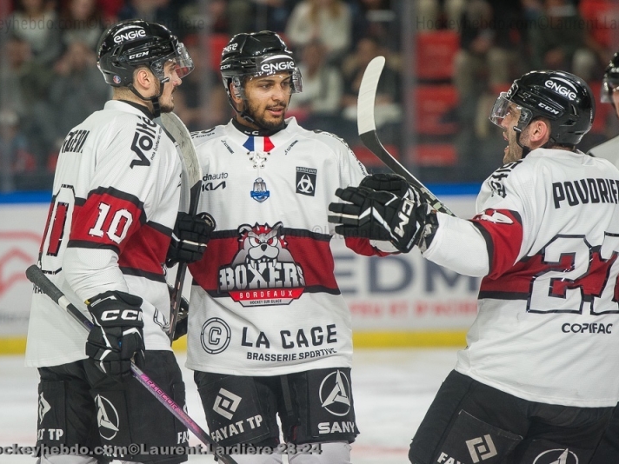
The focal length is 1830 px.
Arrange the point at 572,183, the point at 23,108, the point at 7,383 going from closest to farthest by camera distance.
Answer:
the point at 572,183 < the point at 7,383 < the point at 23,108

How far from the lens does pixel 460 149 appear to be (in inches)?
517

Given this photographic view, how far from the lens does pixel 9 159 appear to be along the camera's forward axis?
41.0 feet

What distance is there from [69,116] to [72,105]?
0.07 m

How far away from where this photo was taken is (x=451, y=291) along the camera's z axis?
483 inches

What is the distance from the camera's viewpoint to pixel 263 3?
1371cm

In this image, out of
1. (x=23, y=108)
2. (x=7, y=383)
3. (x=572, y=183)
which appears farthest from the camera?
(x=23, y=108)

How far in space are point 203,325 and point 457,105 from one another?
8.16 meters

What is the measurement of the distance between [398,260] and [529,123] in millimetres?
7305

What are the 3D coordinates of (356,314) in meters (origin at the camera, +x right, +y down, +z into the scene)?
(0.32, 0.55, 12.28)

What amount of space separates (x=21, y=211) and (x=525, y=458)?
7.86m

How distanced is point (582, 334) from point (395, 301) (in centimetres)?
770

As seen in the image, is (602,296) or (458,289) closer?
(602,296)

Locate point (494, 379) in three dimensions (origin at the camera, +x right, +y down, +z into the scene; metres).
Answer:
(0.46, 0.37, 4.61)

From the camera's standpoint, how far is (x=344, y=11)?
44.9ft

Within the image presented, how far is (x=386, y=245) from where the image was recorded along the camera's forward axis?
5348 millimetres

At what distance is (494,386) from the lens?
4.59m

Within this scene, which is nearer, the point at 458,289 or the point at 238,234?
the point at 238,234

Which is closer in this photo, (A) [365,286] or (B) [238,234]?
(B) [238,234]

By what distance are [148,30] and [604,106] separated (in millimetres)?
8391

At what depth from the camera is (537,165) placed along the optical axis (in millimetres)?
4614

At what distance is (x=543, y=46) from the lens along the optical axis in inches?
536

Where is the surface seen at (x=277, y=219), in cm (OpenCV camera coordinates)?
(-9, -4, 537)
